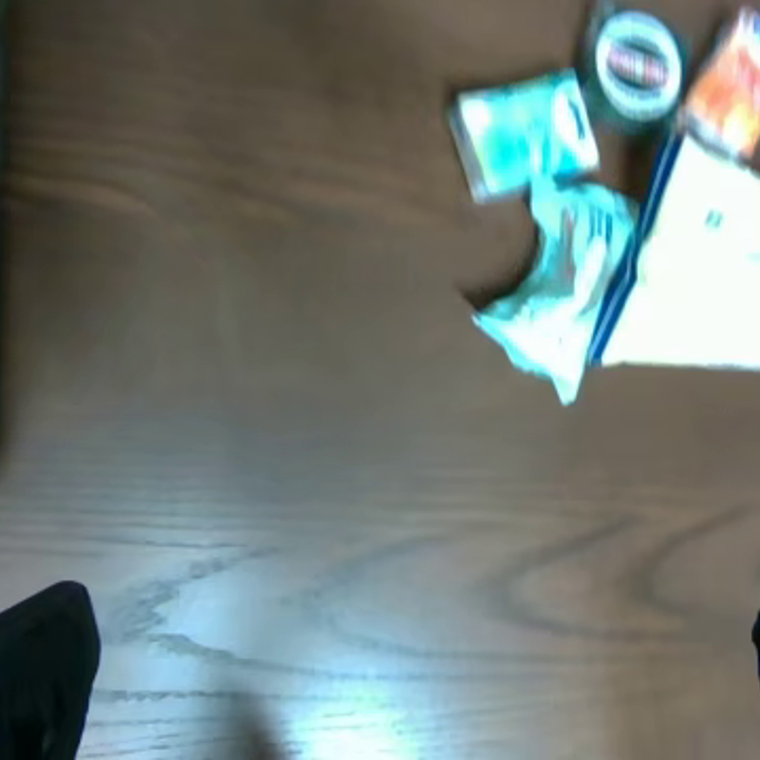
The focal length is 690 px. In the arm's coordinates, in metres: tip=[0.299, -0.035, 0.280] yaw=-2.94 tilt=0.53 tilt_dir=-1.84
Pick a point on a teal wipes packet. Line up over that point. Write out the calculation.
Teal wipes packet: at (522, 123)
Going straight down, the gripper lands at: (282, 448)
Gap right in the image ≈ 0.125 m
Gap up in the image ≈ 0.180 m
Image right, in the arm's axes = (cos(yaw), sin(yaw)) = (cos(-2.94), sin(-2.94)) = (-0.980, -0.200)
Image up, in the arm's axes = (-sin(yaw), cos(yaw)) = (0.200, -0.980)
Move = gap right * image right + gap up * image up = 0.125 * (-0.980, -0.200) + 0.180 * (0.200, -0.980) = (-0.086, -0.201) m
Goal = tip + move = (0.299, -0.035) + (-0.086, -0.201) = (0.213, -0.236) m
Length of the move = sqrt((-0.086)^2 + (-0.201)^2) = 0.219 m
Lined up before moving (within 0.02 m)? 0.219 >= 0.02, so no
